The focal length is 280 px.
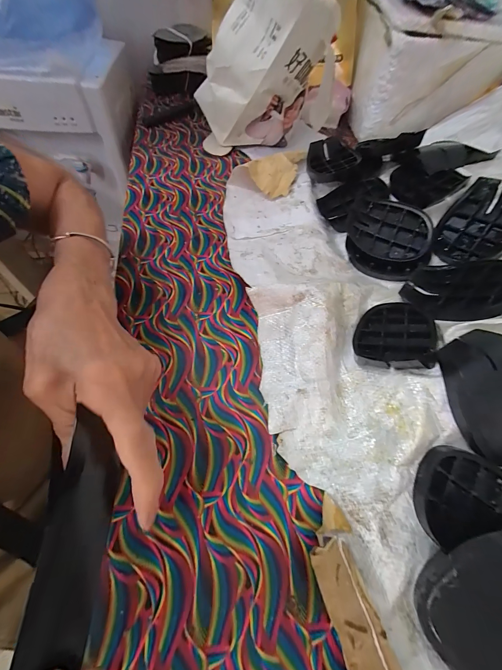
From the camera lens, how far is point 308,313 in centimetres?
34.7

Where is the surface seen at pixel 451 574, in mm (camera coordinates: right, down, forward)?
(161, 189, 243)

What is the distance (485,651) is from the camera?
0.230m

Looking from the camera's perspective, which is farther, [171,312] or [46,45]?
[46,45]

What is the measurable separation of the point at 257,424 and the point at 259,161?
0.439m

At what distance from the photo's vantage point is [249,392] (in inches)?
12.84

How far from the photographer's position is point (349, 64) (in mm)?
597

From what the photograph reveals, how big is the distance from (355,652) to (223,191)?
1.854ft

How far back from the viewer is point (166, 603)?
25.0 cm

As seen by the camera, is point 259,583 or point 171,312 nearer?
point 259,583

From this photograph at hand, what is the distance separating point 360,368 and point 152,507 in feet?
0.843

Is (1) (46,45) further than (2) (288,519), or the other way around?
(1) (46,45)

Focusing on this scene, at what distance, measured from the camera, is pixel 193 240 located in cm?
42.3

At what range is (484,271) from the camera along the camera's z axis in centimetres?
33.1

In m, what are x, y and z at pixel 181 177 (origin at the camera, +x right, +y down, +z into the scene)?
(-0.131, -0.298, 0.490)

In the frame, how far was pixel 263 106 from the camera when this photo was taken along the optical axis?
475 mm

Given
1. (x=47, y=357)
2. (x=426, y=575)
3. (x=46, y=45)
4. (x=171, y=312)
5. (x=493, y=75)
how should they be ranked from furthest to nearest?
(x=493, y=75) → (x=46, y=45) → (x=171, y=312) → (x=426, y=575) → (x=47, y=357)

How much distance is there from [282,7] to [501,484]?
676 mm

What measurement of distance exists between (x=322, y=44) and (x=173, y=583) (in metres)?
0.744

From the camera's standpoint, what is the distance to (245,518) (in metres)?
0.277

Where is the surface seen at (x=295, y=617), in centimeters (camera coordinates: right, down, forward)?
(3.7, 22.8, 25.2)

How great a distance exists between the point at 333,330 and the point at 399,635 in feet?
0.874

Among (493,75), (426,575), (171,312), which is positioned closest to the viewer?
(426,575)
